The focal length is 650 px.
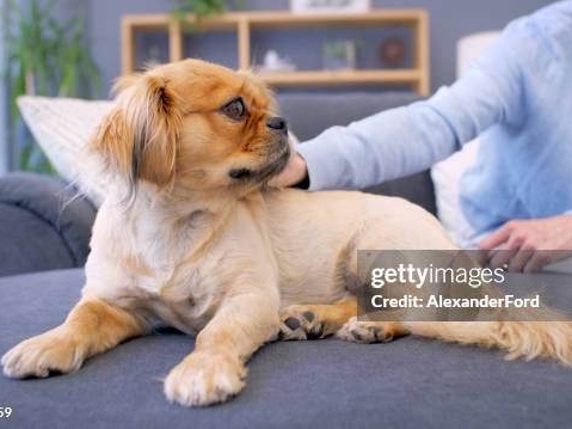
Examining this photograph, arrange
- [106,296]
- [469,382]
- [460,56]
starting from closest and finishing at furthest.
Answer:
[469,382] → [106,296] → [460,56]

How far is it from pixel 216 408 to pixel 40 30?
11.2ft

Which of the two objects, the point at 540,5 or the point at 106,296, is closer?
the point at 106,296

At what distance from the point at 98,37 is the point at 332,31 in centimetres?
157

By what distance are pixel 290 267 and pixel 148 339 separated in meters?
0.32

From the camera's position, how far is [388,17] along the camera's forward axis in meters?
3.87

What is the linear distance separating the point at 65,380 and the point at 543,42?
1.37 m

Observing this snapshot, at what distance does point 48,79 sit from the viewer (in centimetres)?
380

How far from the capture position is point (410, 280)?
1192 mm

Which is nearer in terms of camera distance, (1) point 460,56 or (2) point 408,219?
(2) point 408,219

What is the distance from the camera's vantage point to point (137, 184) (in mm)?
1082

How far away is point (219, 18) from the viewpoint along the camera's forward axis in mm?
3855

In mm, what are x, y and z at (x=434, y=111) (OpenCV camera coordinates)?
(347, -240, 1512)

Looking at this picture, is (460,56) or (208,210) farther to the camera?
(460,56)

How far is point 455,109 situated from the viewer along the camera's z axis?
152cm

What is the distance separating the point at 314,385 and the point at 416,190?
5.07 ft

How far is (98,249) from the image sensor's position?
44.5 inches

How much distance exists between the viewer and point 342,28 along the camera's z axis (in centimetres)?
425

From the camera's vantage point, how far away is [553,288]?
1342 mm

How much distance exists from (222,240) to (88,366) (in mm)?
311

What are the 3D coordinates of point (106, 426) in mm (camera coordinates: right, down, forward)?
(-207, 244, 750)

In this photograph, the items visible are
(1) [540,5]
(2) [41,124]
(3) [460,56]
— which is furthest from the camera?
(1) [540,5]

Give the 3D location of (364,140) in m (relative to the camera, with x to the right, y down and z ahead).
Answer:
(0.17, -0.16, 1.40)
